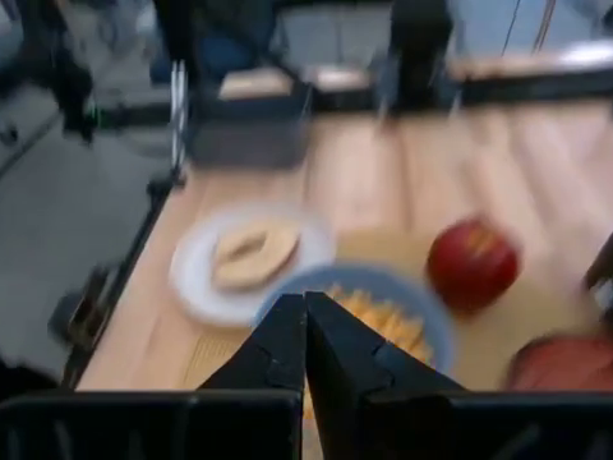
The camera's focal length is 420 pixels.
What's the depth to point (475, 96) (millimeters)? 670
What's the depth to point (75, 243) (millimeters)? 1797
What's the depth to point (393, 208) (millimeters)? 521
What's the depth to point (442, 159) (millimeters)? 582
